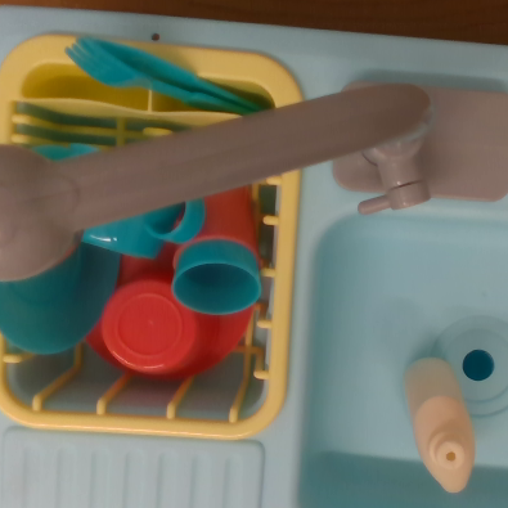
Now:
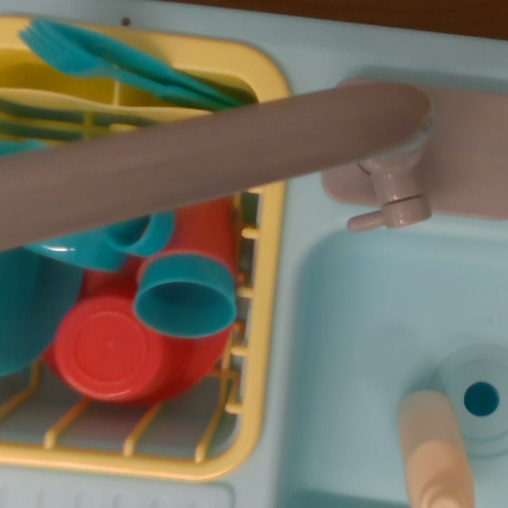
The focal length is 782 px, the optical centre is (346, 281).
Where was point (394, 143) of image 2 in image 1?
[401, 136]
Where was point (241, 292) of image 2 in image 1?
[264, 272]
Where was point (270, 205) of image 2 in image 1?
[287, 194]
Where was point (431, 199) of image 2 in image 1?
[430, 184]
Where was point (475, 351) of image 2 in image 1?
[471, 321]
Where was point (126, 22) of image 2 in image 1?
[155, 37]
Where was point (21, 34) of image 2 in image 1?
[67, 50]
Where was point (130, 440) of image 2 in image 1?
[171, 405]
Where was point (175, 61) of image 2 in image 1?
[200, 70]
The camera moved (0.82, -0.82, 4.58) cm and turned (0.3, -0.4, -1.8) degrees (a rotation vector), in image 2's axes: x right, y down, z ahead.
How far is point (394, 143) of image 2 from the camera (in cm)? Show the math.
Same point in image 1: (401, 136)
Lens distortion: small
Without the rotation = (401, 136) rotated by (-0.3, 0.4, 1.8) degrees = (411, 142)
Disparity in x = 411 − 394 = 17 px
Pixels from centre = 411 − 346 = 65 px
Depth = (focal length × move right − pixels from centre × move ahead) / disparity = (782 × 0.82 − 65 × 4.58) / 17 = (641.24 − 297.7) / 17 = 343.54 / 17 = 20.2 cm
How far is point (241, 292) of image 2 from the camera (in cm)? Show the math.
Same point in image 1: (264, 272)
Lens distortion: small
Without the rotation = (264, 272) rotated by (-0.3, 0.4, 1.8) degrees = (270, 274)
Disparity in x = 270 − 241 = 29 px
Pixels from centre = 270 − 346 = -76 px
Depth = (focal length × move right − pixels from centre × move ahead) / disparity = (782 × 0.82 − (-76) × 4.58) / 29 = (641.24 − (-348.08)) / 29 = 989.32 / 29 = 34.1 cm
